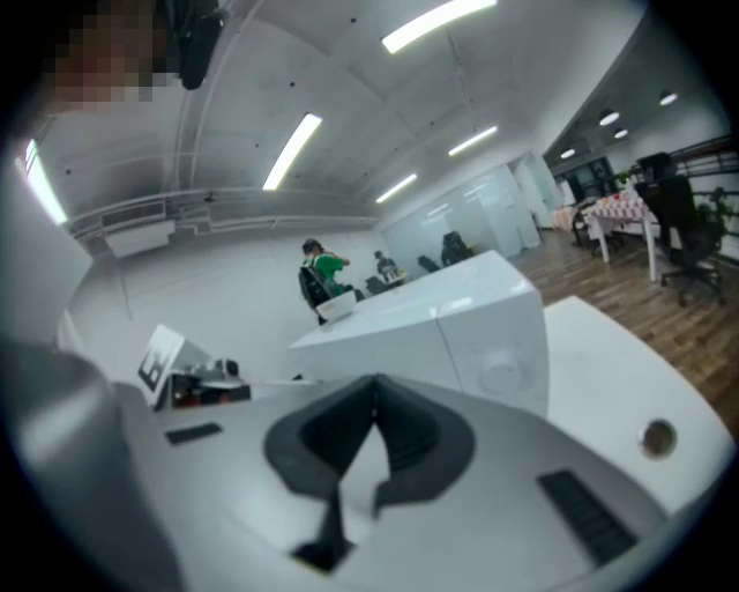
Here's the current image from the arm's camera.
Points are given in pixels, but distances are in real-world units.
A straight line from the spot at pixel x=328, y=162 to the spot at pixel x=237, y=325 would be 368.1 centimetres long.
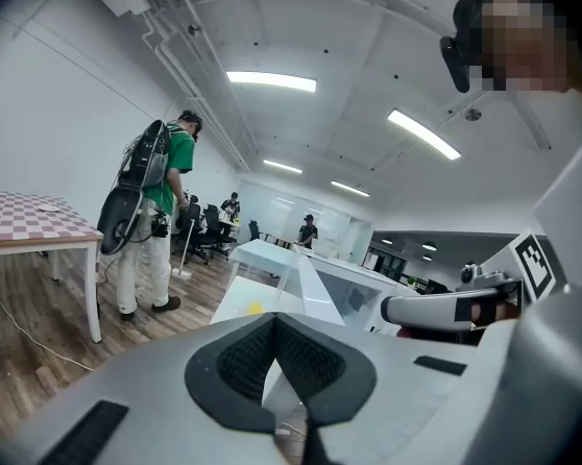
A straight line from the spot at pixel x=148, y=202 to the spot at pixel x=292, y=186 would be 490.3 centimetres long.
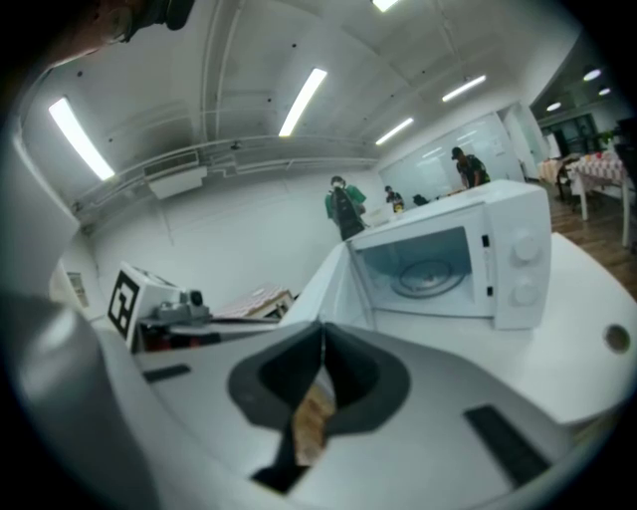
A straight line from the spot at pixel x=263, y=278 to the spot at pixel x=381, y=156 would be 561.9 centimetres long.
